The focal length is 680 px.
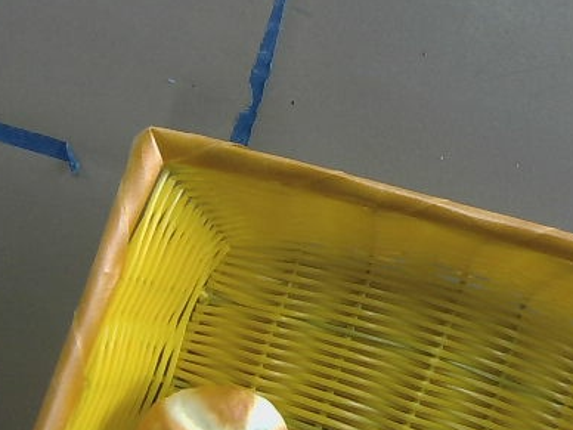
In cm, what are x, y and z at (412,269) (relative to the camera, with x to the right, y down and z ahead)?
(6.1, 2.6, 33.0)

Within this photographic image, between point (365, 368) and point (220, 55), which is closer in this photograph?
point (365, 368)

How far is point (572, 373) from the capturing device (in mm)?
320

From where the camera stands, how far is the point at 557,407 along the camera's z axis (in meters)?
0.32

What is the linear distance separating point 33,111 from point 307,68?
0.496ft

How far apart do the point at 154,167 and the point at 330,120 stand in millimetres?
104

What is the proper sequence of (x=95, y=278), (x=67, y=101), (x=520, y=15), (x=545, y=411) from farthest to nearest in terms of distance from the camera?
(x=67, y=101) > (x=520, y=15) > (x=545, y=411) > (x=95, y=278)

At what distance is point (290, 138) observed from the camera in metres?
0.36

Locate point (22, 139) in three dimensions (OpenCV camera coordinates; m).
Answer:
(-0.142, -0.041, 0.378)

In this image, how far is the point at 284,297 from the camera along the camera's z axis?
0.34 m

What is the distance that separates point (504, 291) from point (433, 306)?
0.113 feet

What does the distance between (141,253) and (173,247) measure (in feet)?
0.06

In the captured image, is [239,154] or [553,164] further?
[553,164]

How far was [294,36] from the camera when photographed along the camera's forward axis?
1.191 ft

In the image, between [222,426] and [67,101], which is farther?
[67,101]

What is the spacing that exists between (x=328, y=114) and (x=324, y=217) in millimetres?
74

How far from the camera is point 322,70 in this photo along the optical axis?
359mm

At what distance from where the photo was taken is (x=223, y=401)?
12.12 inches

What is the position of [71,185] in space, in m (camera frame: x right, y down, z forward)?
(-0.114, -0.016, 0.372)

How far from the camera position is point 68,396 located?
0.29 m

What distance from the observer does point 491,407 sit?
0.32m

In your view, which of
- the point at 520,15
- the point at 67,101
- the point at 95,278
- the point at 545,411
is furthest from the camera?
the point at 67,101

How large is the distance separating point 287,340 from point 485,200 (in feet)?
0.40
